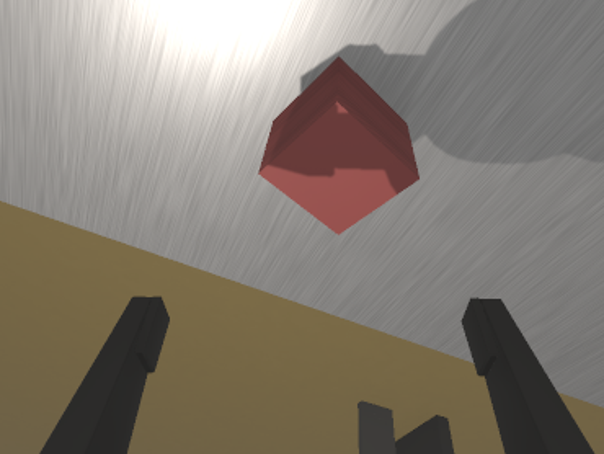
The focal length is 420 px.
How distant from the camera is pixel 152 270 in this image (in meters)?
1.735

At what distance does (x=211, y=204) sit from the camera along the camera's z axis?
256mm

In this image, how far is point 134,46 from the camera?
193mm

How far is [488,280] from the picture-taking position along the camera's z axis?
11.03 inches

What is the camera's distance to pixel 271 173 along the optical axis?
0.586ft

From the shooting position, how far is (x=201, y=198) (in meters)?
0.253

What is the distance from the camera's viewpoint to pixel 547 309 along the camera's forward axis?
295 millimetres

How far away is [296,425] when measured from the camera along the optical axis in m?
2.590

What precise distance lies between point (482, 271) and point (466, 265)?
1.3 centimetres

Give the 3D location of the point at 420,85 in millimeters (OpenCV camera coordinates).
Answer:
(56, -67, 195)

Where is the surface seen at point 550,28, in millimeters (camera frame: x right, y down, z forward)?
(105, -84, 173)
